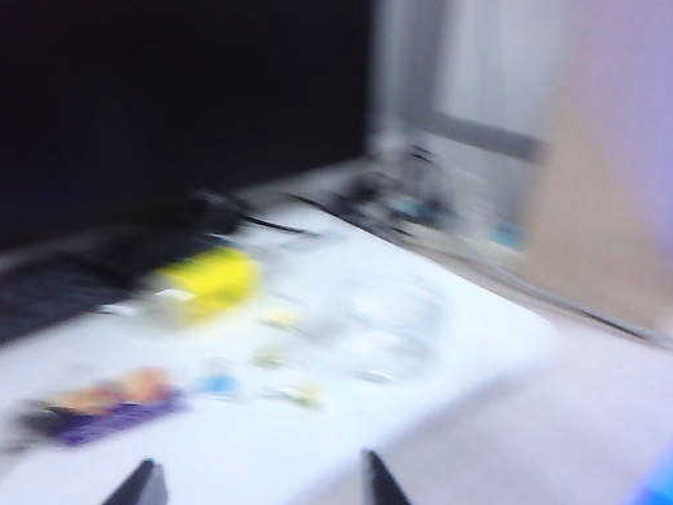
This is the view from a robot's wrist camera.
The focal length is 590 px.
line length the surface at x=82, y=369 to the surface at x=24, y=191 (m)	0.183
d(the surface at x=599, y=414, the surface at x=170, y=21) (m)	0.587
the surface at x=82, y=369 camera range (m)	0.553
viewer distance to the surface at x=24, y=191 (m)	0.572
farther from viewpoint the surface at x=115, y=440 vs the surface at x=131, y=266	surface at x=131, y=266
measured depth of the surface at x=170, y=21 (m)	0.594
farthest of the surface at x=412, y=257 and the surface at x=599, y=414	surface at x=412, y=257
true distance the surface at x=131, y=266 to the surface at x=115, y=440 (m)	0.234
